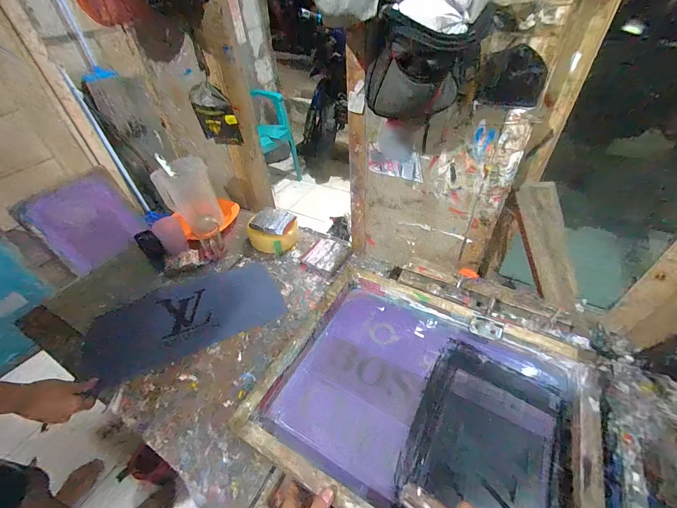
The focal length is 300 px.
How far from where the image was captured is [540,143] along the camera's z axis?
2.091 feet

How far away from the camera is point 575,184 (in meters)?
0.729

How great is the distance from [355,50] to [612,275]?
811mm

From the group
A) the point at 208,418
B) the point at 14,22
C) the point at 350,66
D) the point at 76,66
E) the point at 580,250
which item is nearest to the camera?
the point at 208,418

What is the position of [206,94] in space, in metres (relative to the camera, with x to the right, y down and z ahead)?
(-0.364, -0.439, 0.834)

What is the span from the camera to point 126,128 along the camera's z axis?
65.18 inches

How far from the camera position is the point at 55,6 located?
1.286 metres

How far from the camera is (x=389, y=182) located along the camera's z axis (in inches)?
30.99

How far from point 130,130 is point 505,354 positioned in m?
2.038

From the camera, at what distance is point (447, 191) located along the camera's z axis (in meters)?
0.722

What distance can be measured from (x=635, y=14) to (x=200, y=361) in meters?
1.080

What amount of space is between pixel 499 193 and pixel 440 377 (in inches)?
16.23

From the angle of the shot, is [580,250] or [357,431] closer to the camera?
[357,431]

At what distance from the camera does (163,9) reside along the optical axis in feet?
2.406

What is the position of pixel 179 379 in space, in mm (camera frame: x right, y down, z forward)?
(-337, 266, 640)

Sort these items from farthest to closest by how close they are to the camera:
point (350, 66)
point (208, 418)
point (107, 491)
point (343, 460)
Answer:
point (107, 491), point (350, 66), point (208, 418), point (343, 460)

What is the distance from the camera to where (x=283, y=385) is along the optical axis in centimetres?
60.5

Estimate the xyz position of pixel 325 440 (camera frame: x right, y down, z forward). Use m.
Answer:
(-0.023, 0.331, 0.538)

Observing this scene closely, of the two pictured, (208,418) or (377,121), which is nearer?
(208,418)

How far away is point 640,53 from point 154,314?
117.1cm

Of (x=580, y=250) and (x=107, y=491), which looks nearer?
(x=580, y=250)

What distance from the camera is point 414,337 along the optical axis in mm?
679

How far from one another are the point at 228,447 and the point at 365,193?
659 mm
